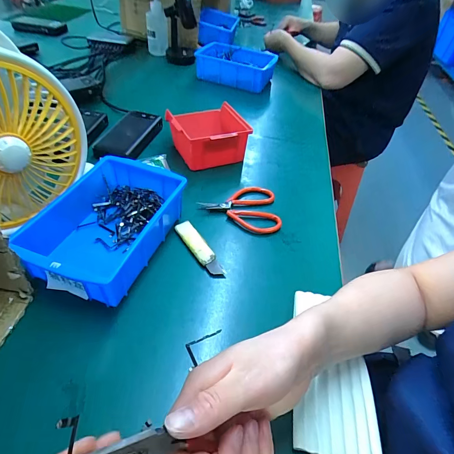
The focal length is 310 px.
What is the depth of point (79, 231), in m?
0.38
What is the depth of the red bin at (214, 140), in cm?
57.5
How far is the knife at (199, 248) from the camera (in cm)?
42.8
